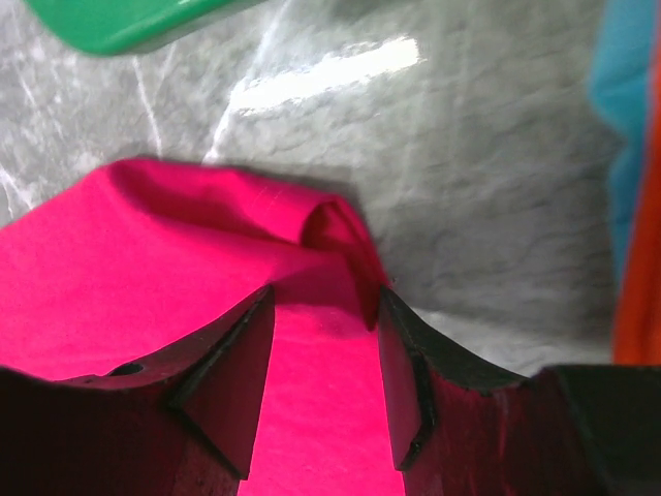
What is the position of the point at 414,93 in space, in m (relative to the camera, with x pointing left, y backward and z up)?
(-0.022, -0.117, 0.044)

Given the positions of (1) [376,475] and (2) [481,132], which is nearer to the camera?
(2) [481,132]

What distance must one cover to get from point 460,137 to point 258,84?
6.9 cm

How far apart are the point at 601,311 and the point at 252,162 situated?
12.7 cm

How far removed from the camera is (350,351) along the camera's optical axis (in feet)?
0.56

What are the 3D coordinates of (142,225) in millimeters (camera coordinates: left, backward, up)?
(84, -173, 9)

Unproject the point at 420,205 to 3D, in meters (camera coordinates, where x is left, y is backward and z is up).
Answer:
(-0.027, -0.131, 0.013)

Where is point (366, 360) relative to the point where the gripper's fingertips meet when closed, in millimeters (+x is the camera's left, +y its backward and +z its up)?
(-17, -20, -29)

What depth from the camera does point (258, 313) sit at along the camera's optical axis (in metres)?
0.12

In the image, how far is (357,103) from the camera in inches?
4.92

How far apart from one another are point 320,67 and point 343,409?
148mm

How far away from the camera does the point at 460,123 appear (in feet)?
0.38

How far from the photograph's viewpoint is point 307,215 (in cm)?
14.0

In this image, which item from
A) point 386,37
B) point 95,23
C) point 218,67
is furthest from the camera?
point 218,67

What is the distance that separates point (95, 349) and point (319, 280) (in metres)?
0.17

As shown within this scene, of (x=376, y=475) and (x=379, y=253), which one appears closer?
(x=379, y=253)

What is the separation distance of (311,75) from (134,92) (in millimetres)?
80

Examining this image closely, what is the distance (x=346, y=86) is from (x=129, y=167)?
0.344 ft

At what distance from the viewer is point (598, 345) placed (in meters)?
0.13

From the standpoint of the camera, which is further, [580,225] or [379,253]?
[379,253]

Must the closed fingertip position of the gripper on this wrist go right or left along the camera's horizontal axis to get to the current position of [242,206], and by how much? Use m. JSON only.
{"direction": "left", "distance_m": 0.031}

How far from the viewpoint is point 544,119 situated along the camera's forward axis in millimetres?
106

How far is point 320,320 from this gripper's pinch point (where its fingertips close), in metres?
0.02

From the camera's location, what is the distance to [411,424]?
0.08 metres

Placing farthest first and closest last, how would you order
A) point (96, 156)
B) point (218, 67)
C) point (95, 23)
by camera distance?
point (96, 156) → point (218, 67) → point (95, 23)

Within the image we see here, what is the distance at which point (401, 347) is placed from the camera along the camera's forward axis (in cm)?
9.1

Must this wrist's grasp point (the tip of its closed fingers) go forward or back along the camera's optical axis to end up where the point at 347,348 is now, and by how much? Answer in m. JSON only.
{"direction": "forward", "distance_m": 0.020}
